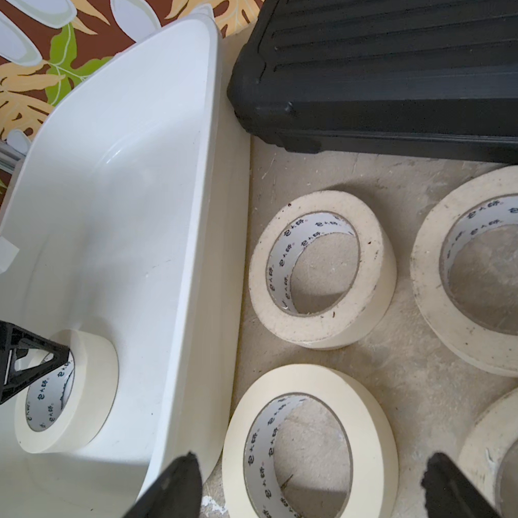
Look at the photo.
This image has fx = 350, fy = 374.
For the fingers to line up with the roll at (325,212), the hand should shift 1.2 cm right.
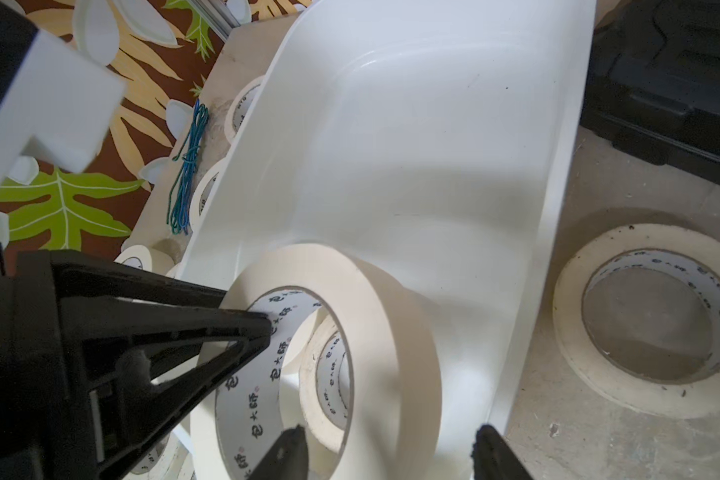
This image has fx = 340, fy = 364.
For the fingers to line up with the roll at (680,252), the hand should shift 19.1 cm right.
